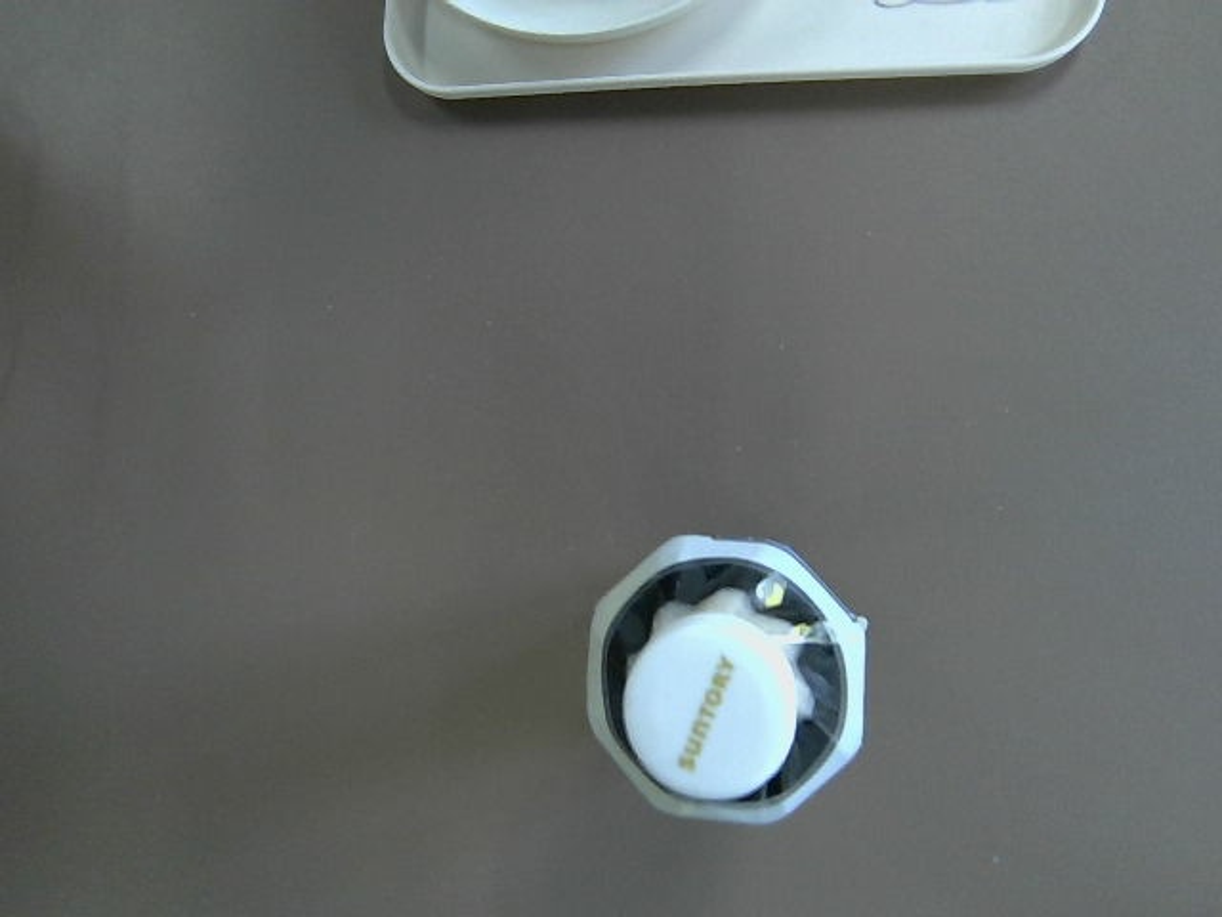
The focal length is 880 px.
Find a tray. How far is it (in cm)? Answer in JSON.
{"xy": [728, 39], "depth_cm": 38.3}
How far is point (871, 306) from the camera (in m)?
0.359
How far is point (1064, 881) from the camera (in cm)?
32.1
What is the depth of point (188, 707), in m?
0.391
